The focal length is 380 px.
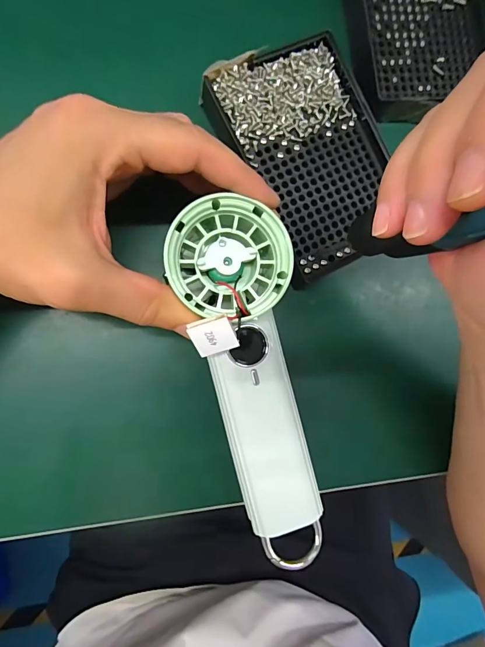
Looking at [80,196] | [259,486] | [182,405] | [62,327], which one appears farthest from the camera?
[182,405]

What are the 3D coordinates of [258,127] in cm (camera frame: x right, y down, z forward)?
(1.0, -12.0, 23.0)

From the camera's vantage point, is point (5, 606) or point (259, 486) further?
point (5, 606)

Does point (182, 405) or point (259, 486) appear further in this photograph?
point (182, 405)

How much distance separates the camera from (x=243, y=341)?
0.638 ft

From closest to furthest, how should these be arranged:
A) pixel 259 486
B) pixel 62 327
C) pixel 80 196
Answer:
1. pixel 80 196
2. pixel 259 486
3. pixel 62 327

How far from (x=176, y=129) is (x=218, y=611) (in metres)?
0.31

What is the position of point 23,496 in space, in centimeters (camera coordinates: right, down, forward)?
(-12.5, 9.9, 21.4)

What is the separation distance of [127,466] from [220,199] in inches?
6.62

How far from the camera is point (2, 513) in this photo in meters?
0.21

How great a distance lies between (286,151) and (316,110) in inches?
1.31

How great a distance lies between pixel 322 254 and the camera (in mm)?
235

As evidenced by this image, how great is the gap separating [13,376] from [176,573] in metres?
0.28

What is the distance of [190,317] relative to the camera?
0.580 feet

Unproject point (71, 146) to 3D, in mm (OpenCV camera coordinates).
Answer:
(-65, -67, 142)

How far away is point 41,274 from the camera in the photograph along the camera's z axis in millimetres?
149

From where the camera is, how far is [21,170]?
14.1cm

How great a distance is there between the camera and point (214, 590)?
330 mm

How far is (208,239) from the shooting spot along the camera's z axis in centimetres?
19.0

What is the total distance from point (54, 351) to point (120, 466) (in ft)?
0.26

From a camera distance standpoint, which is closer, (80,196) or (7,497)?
(80,196)

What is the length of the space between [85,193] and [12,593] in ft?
3.74

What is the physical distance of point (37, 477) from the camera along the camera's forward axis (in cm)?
21.6
